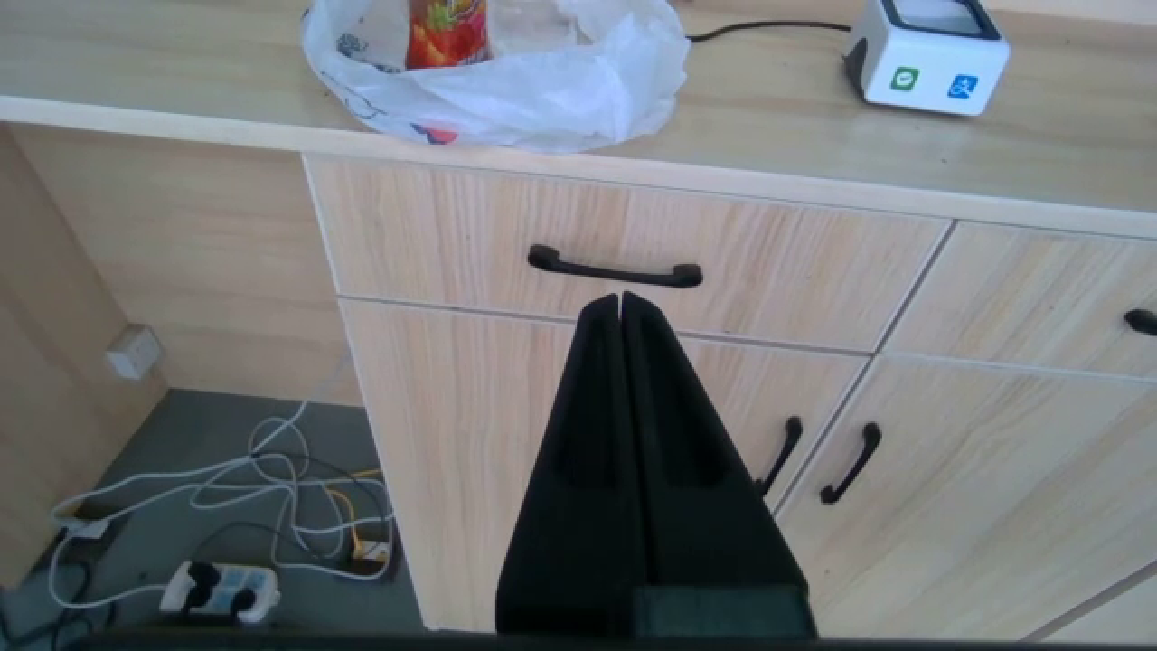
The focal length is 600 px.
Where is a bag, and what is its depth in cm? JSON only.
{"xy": [543, 82], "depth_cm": 32.1}
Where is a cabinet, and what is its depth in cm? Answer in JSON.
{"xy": [452, 416], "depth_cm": 58.4}
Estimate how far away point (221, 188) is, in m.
0.974
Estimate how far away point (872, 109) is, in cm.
48.6
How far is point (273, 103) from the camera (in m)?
0.407
